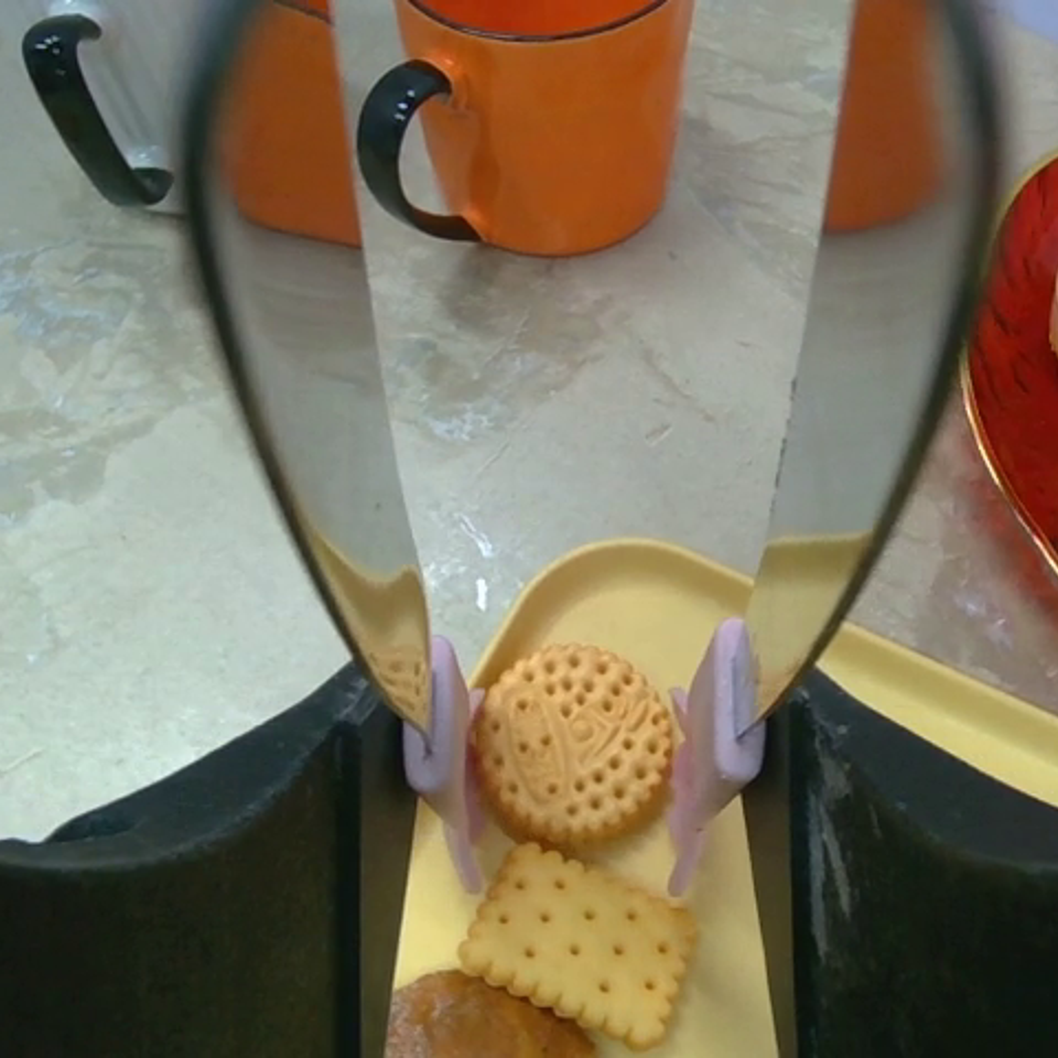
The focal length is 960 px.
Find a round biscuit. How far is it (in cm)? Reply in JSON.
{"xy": [574, 748], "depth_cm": 23.2}
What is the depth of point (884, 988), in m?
0.074
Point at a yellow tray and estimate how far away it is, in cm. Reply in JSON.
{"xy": [942, 715], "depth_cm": 24.6}
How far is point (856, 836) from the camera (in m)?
0.081
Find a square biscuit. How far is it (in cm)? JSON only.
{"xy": [583, 937], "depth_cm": 21.1}
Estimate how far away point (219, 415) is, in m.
0.294
